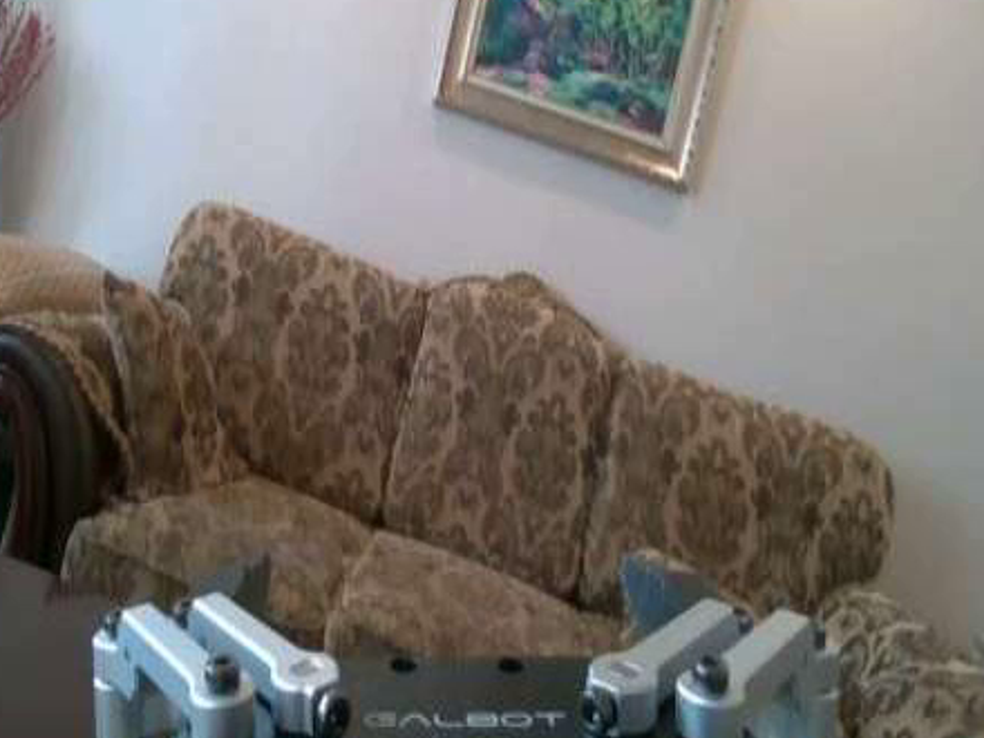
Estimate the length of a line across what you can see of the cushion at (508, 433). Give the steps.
Real size ~ 52.1 cm
Opposite edges: (403, 416), (593, 448)
Apparent size = sqrt((593 - 403)**2 + (448 - 416)**2) = 193 px
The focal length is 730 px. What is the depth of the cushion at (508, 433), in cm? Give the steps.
Depth = focal length * real size / apparent size = 730 * 52.1 / 193 = 197.1 cm
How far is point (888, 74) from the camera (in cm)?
216.6
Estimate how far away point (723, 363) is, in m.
2.225
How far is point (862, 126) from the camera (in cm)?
217.8
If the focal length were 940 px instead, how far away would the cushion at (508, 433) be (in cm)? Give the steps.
Depth = focal length * real size / apparent size = 940 * 52.1 / 193 = 253.8 cm
